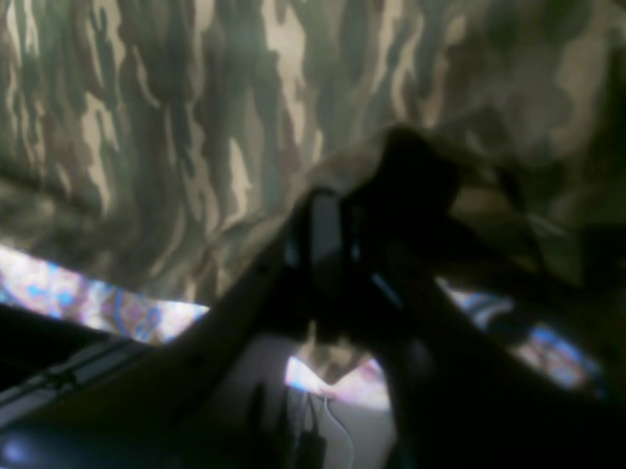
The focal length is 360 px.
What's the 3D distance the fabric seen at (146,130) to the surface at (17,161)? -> approx 15.3 cm
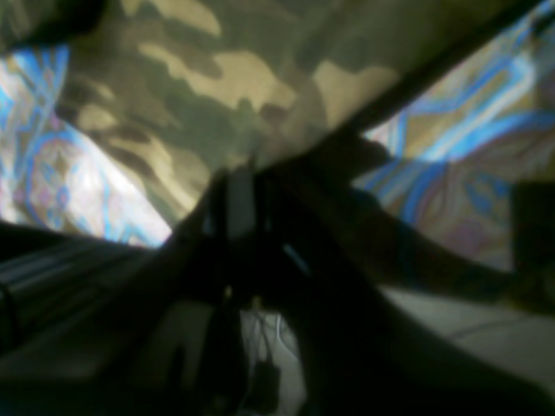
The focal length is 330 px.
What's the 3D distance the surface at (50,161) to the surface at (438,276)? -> approx 23.5 cm
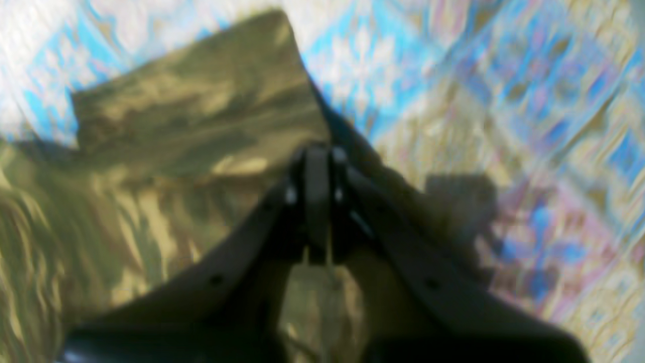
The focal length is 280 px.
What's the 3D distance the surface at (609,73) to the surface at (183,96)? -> approx 28.9 cm
